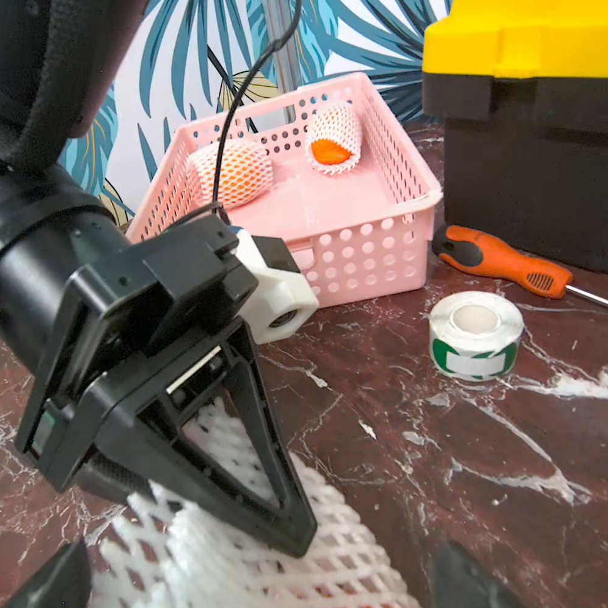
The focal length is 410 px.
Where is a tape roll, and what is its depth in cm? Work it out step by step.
Position in the image: (477, 323)
Endpoints: (476, 291), (476, 380)
Size in the image = 380 - 291 = 89 px
Physical size ≈ 5.8 cm
Distance from the camera = focal length · physical size / size in the image = 410 · 5.8 / 89 = 26.7 cm
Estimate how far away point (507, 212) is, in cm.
32.8
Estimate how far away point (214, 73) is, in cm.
67.4
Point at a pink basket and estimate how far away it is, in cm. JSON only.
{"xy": [355, 221], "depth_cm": 28.5}
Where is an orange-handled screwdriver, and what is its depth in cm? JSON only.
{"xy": [469, 249], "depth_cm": 32.2}
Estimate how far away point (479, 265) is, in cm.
32.0
